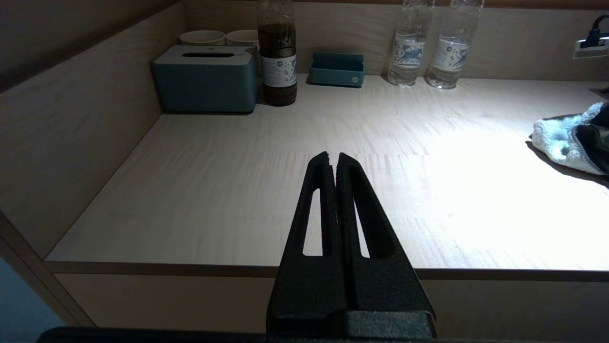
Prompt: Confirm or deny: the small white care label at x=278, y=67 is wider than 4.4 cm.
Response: yes

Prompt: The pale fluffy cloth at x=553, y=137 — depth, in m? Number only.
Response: 0.475

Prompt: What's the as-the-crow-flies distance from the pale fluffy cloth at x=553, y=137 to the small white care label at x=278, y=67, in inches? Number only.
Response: 18.0

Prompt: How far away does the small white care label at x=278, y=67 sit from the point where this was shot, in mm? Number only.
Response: 539

